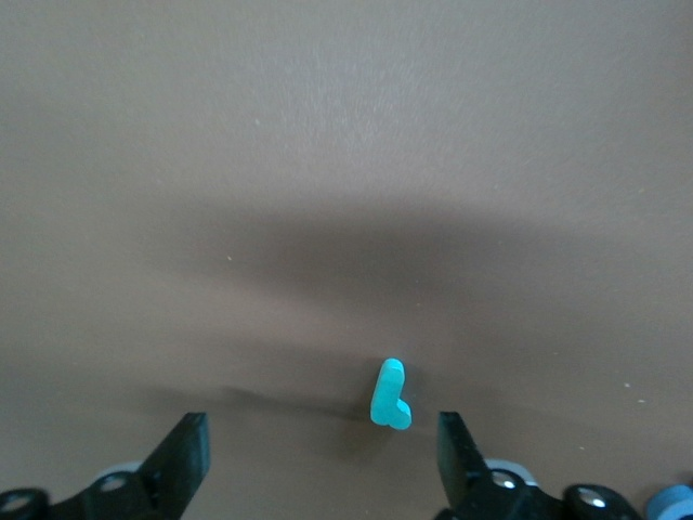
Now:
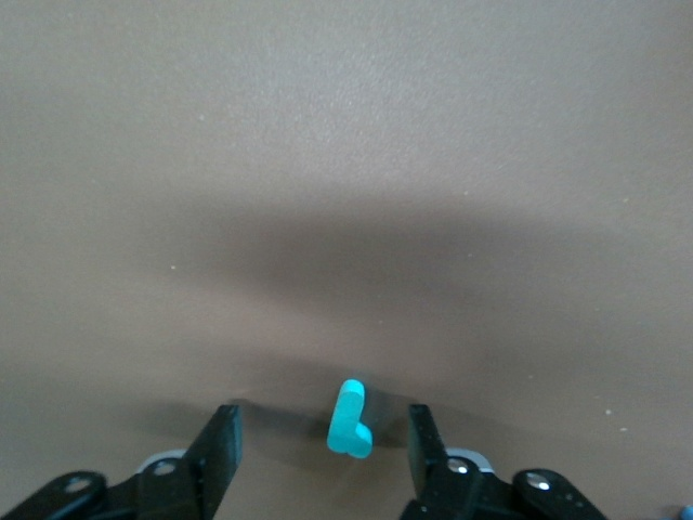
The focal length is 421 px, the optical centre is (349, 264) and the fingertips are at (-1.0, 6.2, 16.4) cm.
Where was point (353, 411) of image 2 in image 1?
[394, 387]
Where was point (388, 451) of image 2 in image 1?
[426, 424]
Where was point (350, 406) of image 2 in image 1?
[391, 383]
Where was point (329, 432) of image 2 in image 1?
[372, 406]
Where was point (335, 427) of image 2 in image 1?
[377, 401]
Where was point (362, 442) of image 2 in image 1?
[402, 415]
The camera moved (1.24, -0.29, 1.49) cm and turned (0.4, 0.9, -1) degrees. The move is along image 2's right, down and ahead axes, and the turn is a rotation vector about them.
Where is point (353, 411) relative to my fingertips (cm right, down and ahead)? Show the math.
Match in image 1: (394, 387)
Lens distortion: small
Without the rotation = (394, 387) rotated by (-0.4, -0.9, 1) degrees = (385, 391)
Disparity in x = 385 - 353 = 32 px
Pixels from centre = 385 - 349 = 36 px
Depth = (focal length * move right - pixels from centre * move ahead) / disparity = (421 * 1.24 - 36 * 1.49) / 32 = (522.04 - 53.64) / 32 = 468.4 / 32 = 14.6 cm
Right of the camera = (x - centre x) * depth / focal length = (353 - 349) * 14.6 / 421 = 0.1 cm
Down from the camera = (y - centre y) * depth / focal length = (411 - 264) * 14.6 / 421 = 5.1 cm
Offset = (right, down, depth) - fingertips = (0.1, 5.1, 14.6) - (-1.0, 6.2, 16.4) = (1.1, -1.1, -1.8) cm
Between the fingers? maybe
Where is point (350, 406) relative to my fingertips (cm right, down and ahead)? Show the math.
Match in image 1: (391, 383)
Lens distortion: small
Without the rotation = (391, 383) rotated by (-0.4, -0.9, 1) degrees = (382, 387)
Disparity in x = 382 - 350 = 32 px
Pixels from centre = 382 - 349 = 33 px
Depth = (focal length * move right - pixels from centre * move ahead) / disparity = (421 * 1.24 - 33 * 1.49) / 32 = (522.04 - 49.17) / 32 = 472.87 / 32 = 14.8 cm
Right of the camera = (x - centre x) * depth / focal length = (350 - 349) * 14.8 / 421 = 0.0 cm
Down from the camera = (y - centre y) * depth / focal length = (406 - 264) * 14.8 / 421 = 5.0 cm
Offset = (right, down, depth) - fingertips = (0.0, 5.0, 14.8) - (-1.0, 6.2, 16.4) = (1.0, -1.2, -1.6) cm
Between the fingers? maybe
